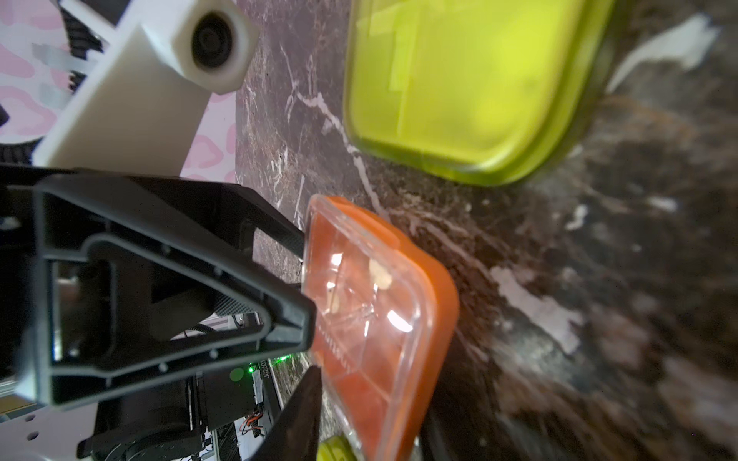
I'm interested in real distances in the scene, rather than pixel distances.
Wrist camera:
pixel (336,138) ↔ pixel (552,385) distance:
12.6 cm
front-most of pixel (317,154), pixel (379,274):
pixel (379,274)
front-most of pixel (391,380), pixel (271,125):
pixel (391,380)
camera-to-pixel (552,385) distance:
6.2 cm
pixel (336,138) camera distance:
13.8 cm
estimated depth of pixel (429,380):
7.2 cm
